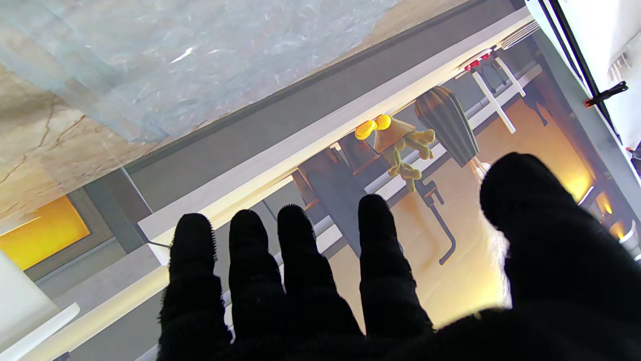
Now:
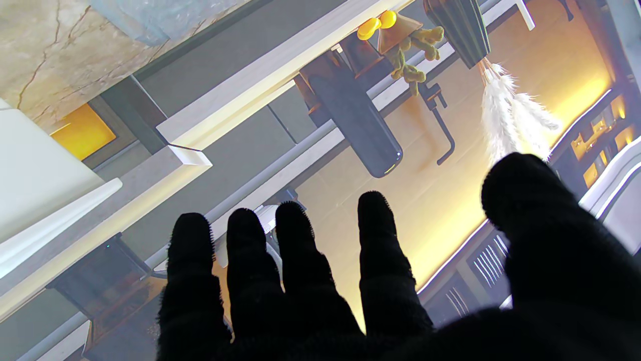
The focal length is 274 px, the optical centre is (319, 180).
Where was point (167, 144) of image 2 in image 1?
[147, 242]
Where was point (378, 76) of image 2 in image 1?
[375, 174]
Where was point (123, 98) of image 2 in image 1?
[108, 191]
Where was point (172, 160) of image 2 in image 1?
[149, 260]
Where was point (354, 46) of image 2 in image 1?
[352, 145]
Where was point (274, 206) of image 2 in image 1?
hidden
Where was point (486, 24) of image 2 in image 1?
[472, 127]
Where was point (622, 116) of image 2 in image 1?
[609, 211]
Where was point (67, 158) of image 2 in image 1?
[16, 280]
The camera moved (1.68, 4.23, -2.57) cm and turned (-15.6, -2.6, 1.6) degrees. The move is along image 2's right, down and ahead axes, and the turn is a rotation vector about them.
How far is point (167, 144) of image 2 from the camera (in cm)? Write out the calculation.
Match in image 1: (147, 242)
Lens distortion: small
With the camera's turn undone = (147, 242) rotated by (15.6, 2.6, -1.6) degrees = (169, 170)
Shift in y = 170 - 144 = 26 px
Pixels from centre = 170 - 180 = -10 px
Depth = (focal length × move down - pixels from centre × move ahead) / shift = (274 × 4.23 - (-10) × (-2.57)) / 26 = (1159.02 - 25.7) / 26 = 1133.32 / 26 = 43.6 cm
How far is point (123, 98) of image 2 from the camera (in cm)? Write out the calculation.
Match in image 1: (108, 191)
Lens distortion: small
With the camera's turn undone = (108, 191) rotated by (15.6, 2.6, -1.6) degrees = (122, 122)
Shift in y = 122 - 98 = 24 px
Pixels from centre = 122 - 180 = -58 px
Depth = (focal length × move down - pixels from centre × move ahead) / shift = (274 × 4.23 - (-58) × (-2.57)) / 24 = (1159.02 - 149.06) / 24 = 1009.96 / 24 = 42.1 cm
